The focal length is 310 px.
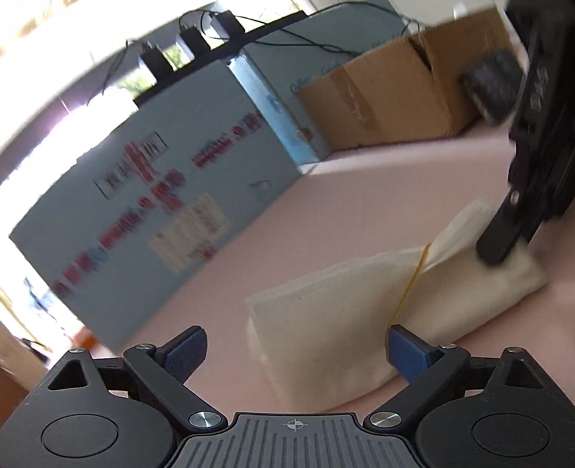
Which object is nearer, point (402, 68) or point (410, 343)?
point (410, 343)

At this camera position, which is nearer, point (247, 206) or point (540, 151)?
point (540, 151)

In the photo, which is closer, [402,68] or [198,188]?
[402,68]

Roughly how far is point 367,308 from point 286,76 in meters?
0.528

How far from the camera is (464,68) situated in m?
0.286

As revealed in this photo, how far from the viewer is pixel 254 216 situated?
1.768 ft

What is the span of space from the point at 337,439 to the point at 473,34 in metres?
0.453

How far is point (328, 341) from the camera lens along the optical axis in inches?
5.56

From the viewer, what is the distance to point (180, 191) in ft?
1.588

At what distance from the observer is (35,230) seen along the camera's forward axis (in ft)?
1.241

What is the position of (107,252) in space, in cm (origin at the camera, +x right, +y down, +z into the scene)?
(-29.0, 2.6, 43.5)

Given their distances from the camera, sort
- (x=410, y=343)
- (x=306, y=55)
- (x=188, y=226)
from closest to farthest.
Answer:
(x=410, y=343)
(x=188, y=226)
(x=306, y=55)

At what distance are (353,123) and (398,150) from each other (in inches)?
4.79

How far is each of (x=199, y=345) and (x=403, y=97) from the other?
35.8cm

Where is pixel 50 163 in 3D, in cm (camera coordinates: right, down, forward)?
(-224.0, -71.0, 222.7)

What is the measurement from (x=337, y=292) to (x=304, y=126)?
19.07 inches

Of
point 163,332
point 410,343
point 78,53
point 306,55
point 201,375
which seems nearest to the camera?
point 410,343

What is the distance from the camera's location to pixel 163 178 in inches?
18.56

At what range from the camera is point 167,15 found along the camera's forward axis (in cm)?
254.5

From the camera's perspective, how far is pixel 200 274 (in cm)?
49.9

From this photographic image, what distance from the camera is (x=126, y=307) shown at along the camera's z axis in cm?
44.6

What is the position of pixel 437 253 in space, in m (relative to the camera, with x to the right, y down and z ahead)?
(0.079, 0.009, 0.149)

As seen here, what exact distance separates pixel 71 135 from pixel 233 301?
298.8cm
